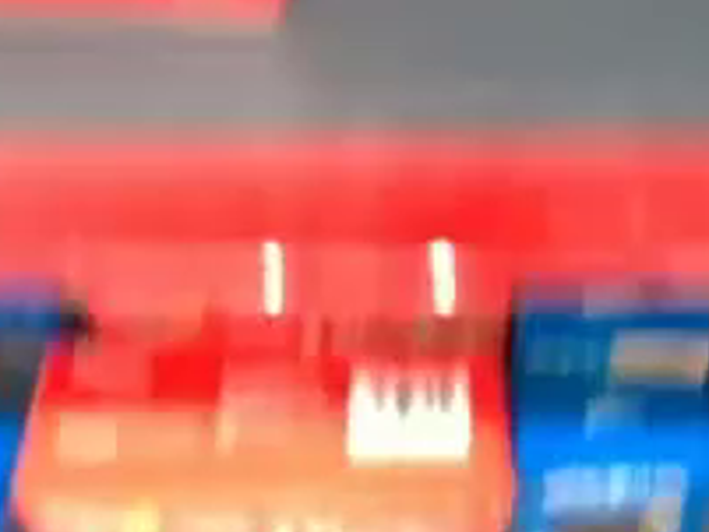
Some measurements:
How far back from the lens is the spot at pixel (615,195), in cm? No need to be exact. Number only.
31
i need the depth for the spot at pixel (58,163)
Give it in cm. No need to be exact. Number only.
32
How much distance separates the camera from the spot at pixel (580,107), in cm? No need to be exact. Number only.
32
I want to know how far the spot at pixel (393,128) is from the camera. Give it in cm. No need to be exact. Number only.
32
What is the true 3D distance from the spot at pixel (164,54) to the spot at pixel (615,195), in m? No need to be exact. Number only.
0.13
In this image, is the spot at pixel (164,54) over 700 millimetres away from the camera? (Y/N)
N
